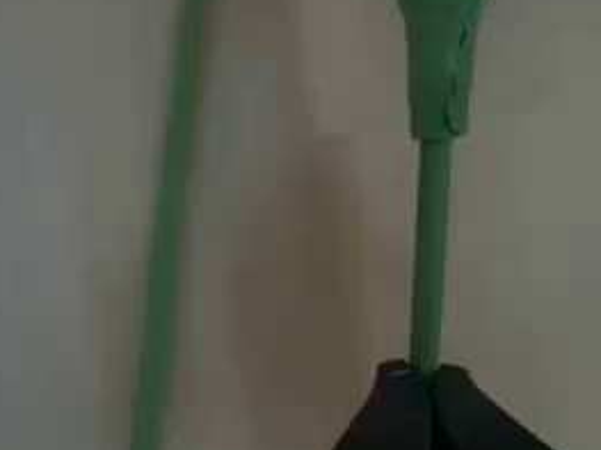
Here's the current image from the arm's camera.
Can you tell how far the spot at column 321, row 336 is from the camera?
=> Roughly 5.3 inches from the viewpoint.
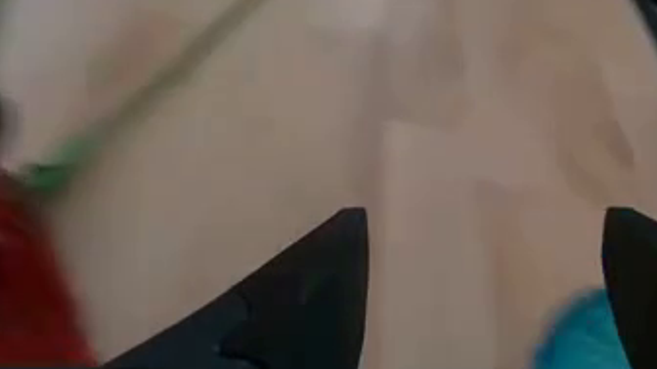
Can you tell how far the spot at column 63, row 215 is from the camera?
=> Roughly 10.4 inches from the viewpoint.
